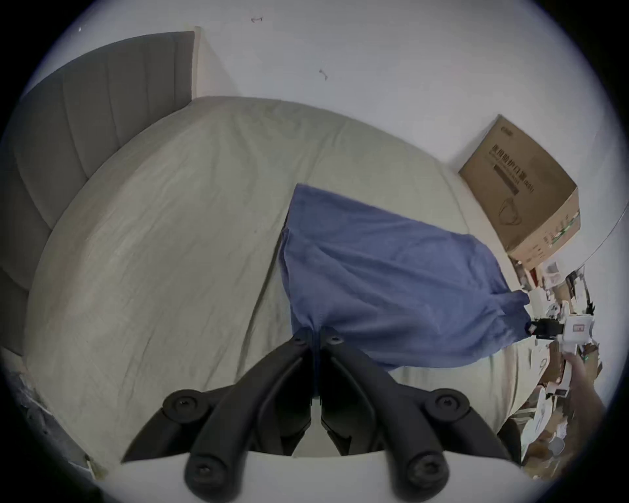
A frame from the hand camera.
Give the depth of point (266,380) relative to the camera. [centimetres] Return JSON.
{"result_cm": 5.9}
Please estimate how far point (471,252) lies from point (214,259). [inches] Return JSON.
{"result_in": 21.1}
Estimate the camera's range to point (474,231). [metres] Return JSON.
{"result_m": 0.466}
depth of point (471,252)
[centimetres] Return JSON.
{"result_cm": 35.8}
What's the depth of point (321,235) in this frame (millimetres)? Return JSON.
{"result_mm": 267}
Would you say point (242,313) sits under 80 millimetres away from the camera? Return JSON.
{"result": false}
